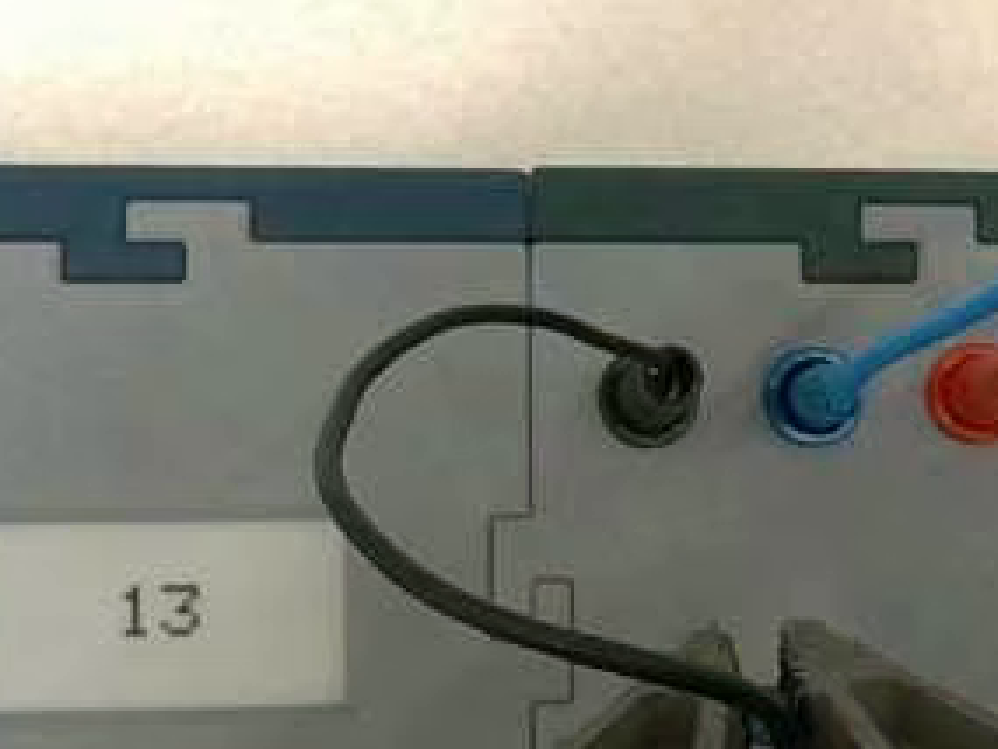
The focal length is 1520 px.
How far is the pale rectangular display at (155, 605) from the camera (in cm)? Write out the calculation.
True size ≈ 2.4 cm
Endpoints: (154, 524), (157, 709)
Size in the image = sqrt((157 - 154)^2 + (709 - 524)^2) = 185 px
Depth = focal length * true size / size in the image = 1520 * 2.4 / 185 = 19.7 cm
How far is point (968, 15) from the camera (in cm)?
30.5
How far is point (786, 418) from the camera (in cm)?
20.7
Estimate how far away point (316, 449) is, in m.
0.20
